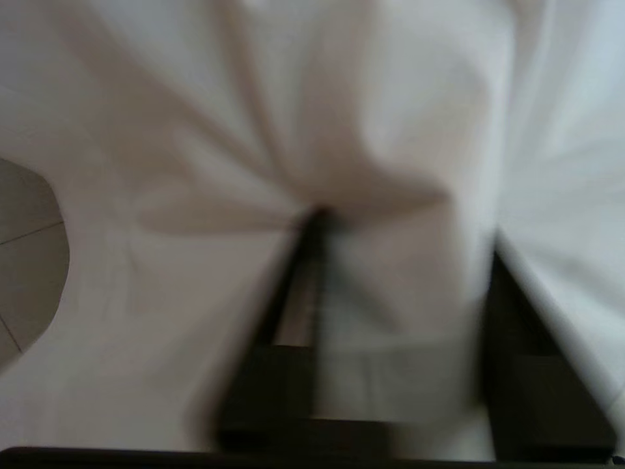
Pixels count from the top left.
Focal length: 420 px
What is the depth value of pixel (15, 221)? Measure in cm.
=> ~55.9 centimeters.
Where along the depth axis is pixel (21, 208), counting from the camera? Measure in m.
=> ~0.561 meters.
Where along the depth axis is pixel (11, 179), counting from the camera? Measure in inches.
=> ~22.0 inches.
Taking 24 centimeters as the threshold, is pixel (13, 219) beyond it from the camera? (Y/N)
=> Y.
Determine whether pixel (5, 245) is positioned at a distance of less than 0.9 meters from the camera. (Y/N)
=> Y.
